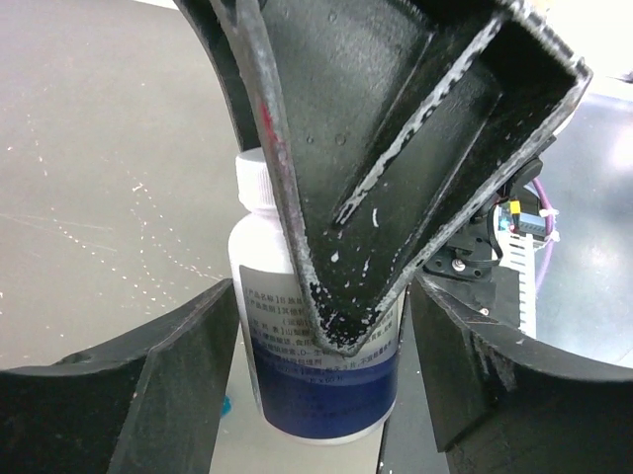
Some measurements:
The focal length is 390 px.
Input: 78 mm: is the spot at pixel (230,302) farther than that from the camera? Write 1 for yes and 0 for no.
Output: 1
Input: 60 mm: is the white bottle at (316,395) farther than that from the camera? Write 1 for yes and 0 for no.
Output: 1
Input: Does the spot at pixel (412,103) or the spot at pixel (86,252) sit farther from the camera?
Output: The spot at pixel (86,252), I'd say.
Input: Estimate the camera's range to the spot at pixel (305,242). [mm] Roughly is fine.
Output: About 80 mm.
